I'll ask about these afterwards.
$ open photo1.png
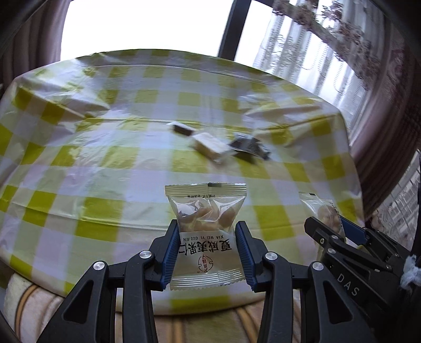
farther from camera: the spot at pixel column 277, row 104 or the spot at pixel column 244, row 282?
the spot at pixel column 277, row 104
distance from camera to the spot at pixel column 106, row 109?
12.4 inches
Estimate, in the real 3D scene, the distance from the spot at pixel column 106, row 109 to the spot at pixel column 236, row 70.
16.9 inches
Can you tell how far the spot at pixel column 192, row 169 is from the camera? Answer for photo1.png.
9.6 inches
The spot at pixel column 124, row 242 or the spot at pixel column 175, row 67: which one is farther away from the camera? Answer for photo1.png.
the spot at pixel column 175, row 67
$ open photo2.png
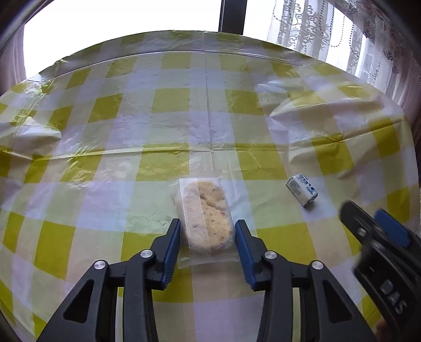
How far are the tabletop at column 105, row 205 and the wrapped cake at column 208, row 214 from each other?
3.9 inches
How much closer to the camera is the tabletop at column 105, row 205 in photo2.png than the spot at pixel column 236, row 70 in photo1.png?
12.8 inches
